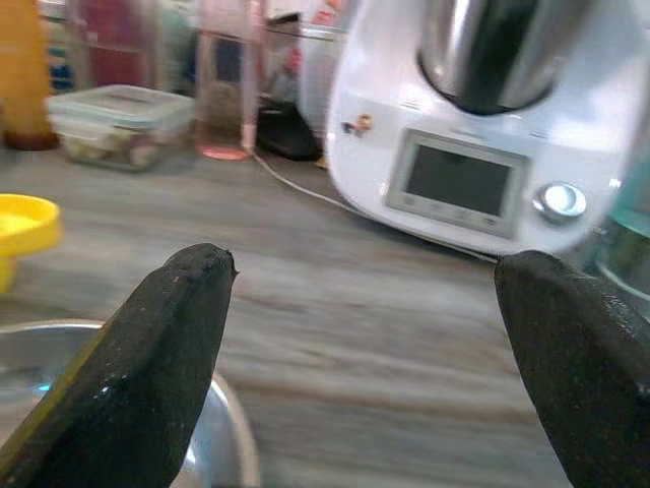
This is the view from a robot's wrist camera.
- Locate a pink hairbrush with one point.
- I don't see the pink hairbrush anywhere in the frame.
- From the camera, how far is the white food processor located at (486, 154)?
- 0.399 m
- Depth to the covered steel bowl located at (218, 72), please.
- I can't answer that: there isn't a covered steel bowl in the photo.
